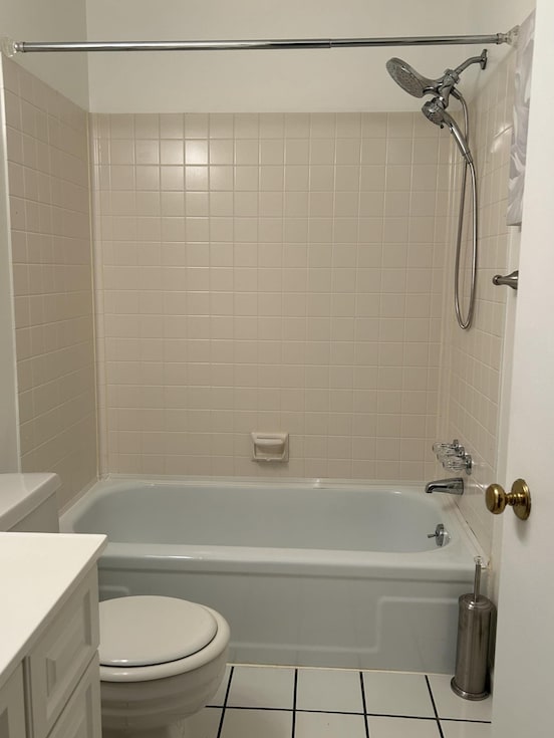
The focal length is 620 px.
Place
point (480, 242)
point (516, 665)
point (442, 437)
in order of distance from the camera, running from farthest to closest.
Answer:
point (442, 437) → point (480, 242) → point (516, 665)

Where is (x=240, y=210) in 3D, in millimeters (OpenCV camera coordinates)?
(-154, -668, 2597)

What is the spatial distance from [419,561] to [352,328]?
101 centimetres

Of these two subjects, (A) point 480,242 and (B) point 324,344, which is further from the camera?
(B) point 324,344

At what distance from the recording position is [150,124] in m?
2.56

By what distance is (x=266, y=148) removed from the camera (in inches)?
101

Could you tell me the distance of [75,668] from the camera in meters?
1.02

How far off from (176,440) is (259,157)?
1272 millimetres

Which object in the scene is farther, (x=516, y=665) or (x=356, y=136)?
(x=356, y=136)

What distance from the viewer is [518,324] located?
101 cm

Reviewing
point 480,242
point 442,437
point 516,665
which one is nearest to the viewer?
point 516,665

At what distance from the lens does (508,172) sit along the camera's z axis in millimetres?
1908

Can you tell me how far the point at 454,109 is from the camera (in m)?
2.47

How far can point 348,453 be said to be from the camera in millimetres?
2720

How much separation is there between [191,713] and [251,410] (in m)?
1.38

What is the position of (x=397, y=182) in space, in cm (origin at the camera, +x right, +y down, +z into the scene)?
(50, -77, 255)

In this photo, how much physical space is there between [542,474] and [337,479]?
188 cm

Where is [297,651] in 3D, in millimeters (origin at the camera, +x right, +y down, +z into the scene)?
(70, 958, 2110)

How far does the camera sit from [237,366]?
2694 mm

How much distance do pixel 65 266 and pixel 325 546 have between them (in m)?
1.58

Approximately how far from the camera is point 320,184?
8.42 ft

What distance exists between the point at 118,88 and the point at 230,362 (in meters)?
1.23
